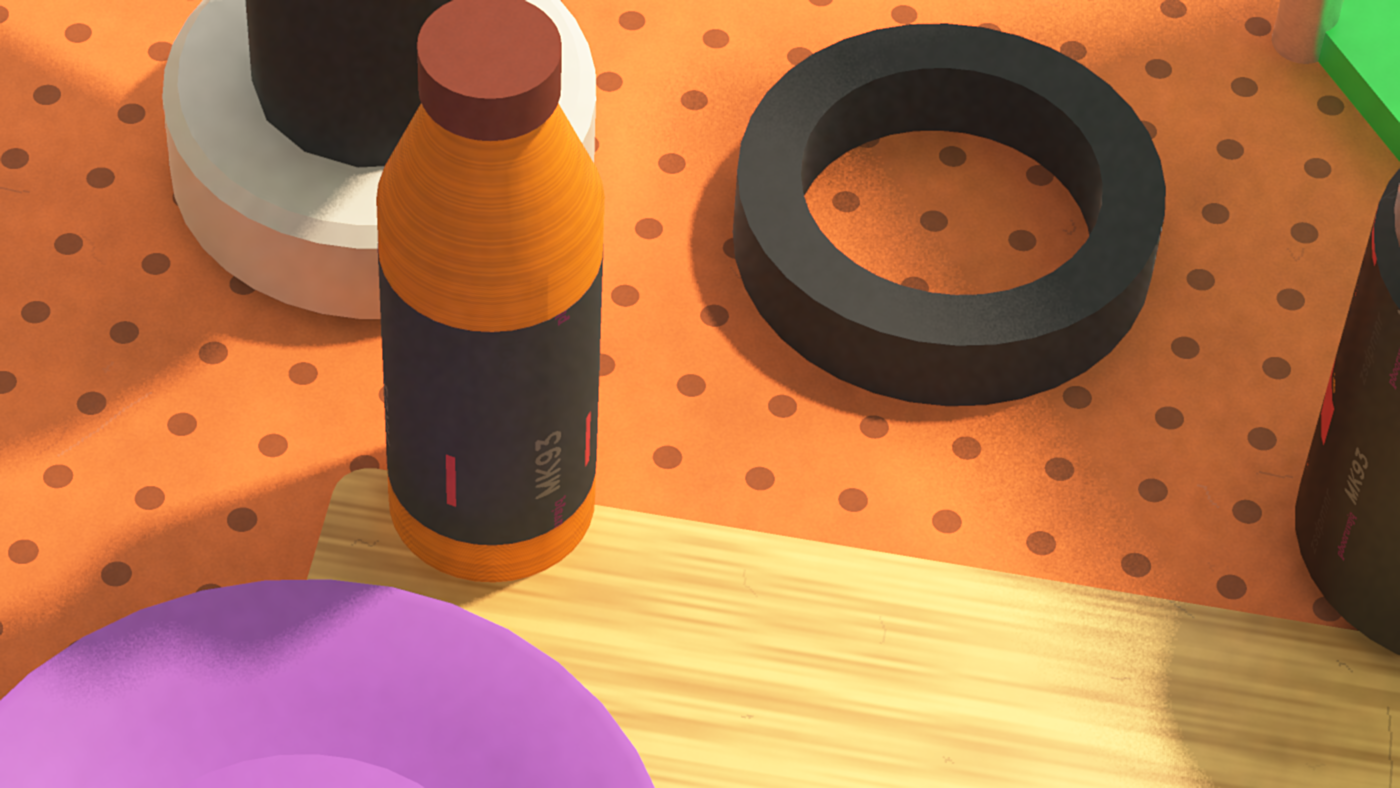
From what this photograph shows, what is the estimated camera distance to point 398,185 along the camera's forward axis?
31.21 inches

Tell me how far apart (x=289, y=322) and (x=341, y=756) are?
0.13m

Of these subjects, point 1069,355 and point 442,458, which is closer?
point 442,458

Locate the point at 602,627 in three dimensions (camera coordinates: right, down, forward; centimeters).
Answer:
(-2.3, 5.5, 87.0)

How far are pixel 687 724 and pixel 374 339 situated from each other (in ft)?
0.45

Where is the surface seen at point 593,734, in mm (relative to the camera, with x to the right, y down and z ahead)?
(-24, 76, 828)

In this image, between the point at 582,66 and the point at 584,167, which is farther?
the point at 582,66

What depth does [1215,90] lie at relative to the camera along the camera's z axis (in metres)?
0.99

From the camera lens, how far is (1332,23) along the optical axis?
98.5cm

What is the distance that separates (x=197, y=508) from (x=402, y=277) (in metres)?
0.12

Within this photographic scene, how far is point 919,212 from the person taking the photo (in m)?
0.95

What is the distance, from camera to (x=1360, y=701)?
0.87 meters

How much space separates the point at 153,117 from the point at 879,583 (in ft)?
0.77

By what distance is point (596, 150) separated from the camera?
0.96 meters

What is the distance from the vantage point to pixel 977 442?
910mm

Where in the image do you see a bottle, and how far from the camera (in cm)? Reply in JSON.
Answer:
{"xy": [490, 301], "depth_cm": 79.5}

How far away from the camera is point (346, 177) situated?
908mm

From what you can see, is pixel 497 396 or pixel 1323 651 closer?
pixel 497 396
